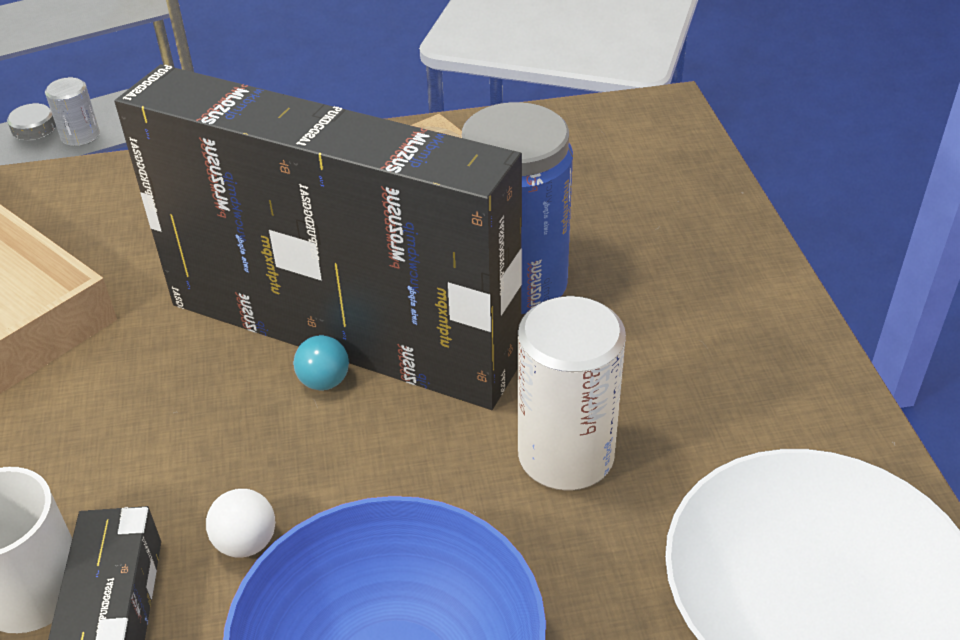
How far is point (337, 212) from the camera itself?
0.73 meters

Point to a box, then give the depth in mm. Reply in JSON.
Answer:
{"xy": [333, 228], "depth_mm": 742}

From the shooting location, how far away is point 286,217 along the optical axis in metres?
0.76

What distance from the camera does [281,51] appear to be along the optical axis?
2841mm

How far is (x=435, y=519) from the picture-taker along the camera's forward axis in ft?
2.20

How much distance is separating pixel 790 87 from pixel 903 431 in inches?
80.44

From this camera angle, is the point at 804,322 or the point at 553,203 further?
the point at 804,322

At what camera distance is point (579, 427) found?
0.69m

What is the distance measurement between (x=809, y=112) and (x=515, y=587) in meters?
2.17

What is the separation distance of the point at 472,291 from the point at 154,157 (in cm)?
24.8

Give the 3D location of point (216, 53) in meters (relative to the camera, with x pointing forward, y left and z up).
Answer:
(2.841, 0.677, 0.685)

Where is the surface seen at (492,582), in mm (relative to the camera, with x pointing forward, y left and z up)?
(655, -7, -156)

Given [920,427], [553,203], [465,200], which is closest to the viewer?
[465,200]

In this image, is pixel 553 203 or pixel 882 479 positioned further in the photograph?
pixel 553 203

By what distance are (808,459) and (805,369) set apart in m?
0.12

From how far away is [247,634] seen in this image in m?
0.62

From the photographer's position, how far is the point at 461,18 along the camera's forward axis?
6.559 ft

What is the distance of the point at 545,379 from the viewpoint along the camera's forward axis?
67.1 centimetres
